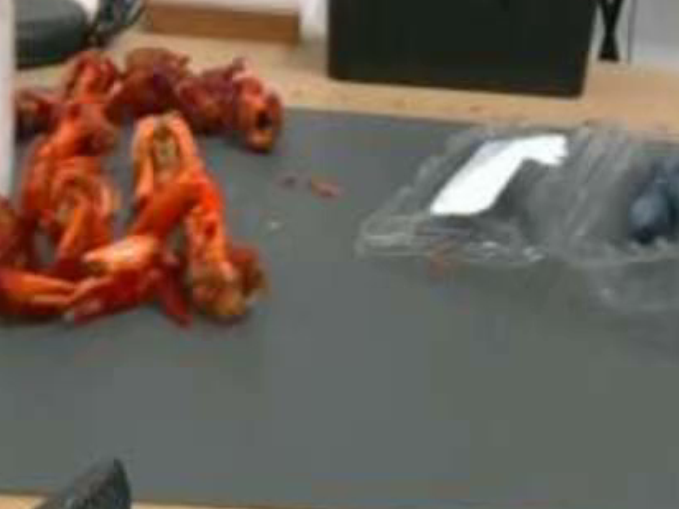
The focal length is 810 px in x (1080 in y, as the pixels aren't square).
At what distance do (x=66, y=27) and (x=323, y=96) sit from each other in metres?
0.217

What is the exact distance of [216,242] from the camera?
34.3 centimetres

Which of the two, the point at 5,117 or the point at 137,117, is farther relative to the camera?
the point at 137,117

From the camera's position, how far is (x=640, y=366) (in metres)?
0.334

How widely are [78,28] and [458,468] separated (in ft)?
1.745

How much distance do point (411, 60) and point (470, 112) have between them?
0.238 ft

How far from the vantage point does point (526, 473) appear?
0.273 metres

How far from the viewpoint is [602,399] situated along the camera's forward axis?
0.312 m

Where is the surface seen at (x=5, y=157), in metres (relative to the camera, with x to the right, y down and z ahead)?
(-0.163, -0.034, 0.410)

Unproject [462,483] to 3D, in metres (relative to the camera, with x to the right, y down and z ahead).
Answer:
(0.042, 0.059, 0.266)

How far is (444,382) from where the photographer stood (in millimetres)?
318

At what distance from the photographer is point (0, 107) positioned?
1.296 feet

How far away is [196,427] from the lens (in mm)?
287

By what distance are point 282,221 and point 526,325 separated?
0.145 metres

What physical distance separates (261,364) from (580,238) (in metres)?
0.191

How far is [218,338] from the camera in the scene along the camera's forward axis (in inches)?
13.23

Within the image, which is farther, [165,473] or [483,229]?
[483,229]

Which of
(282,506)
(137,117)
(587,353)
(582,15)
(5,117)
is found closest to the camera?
(282,506)

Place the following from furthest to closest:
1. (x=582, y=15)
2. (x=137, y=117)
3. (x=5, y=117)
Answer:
1. (x=582, y=15)
2. (x=137, y=117)
3. (x=5, y=117)

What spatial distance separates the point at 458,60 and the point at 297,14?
7.58 inches

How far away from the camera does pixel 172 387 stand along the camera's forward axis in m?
0.305

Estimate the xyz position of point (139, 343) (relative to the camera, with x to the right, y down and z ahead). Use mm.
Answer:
(-81, 28, 330)

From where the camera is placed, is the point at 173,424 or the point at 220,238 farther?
the point at 220,238
